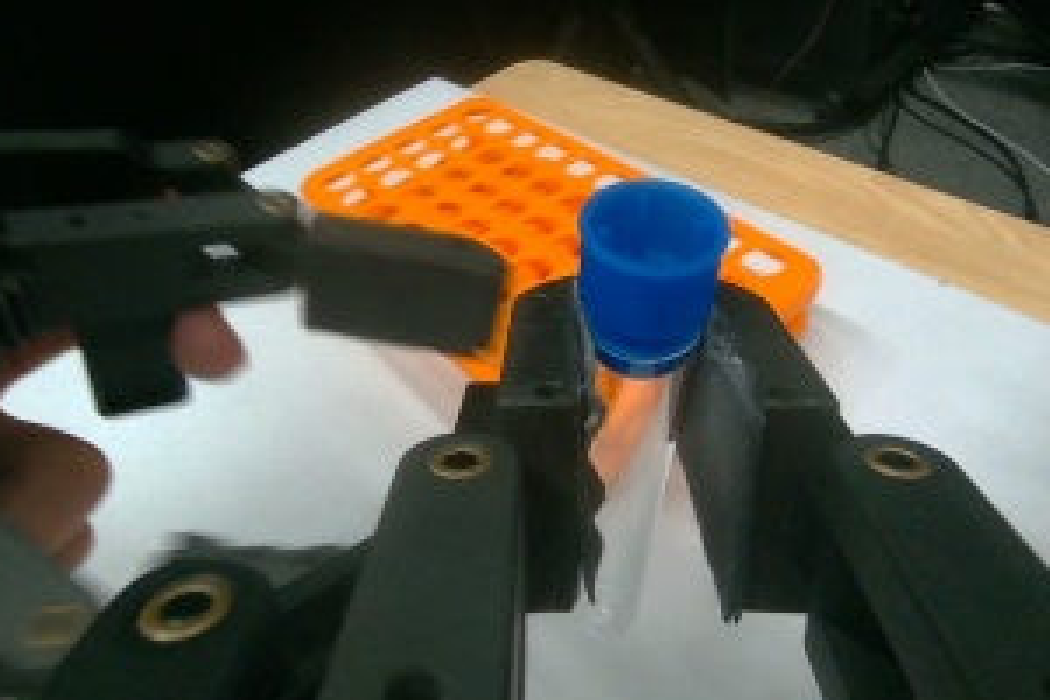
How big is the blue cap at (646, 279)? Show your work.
True size ≈ 1.9 cm
Edges: (631, 373), (662, 183)
Apparent size = √((662 - 631)² + (373 - 183)²) = 193 px
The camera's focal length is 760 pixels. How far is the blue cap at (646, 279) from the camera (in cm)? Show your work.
Distance = focal length × true size / apparent size = 760 × 1.9 / 193 = 7.5 cm
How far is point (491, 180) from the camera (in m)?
0.378
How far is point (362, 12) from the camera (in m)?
1.192
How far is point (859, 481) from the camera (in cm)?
6.5
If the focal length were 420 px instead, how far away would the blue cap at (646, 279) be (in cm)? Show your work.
Distance = focal length × true size / apparent size = 420 × 1.9 / 193 = 4.1 cm
